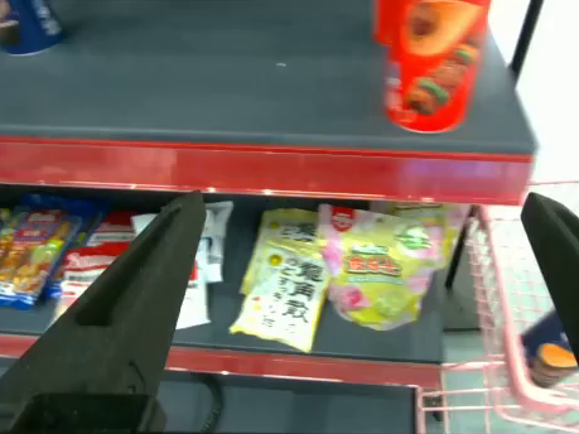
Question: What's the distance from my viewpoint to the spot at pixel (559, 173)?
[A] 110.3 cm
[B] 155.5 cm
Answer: B

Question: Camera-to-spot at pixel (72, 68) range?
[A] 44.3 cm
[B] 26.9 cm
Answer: A

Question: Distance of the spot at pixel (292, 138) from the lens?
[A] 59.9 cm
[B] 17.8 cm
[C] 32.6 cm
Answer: C

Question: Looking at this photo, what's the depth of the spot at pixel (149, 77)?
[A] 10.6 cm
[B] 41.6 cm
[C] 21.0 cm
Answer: B

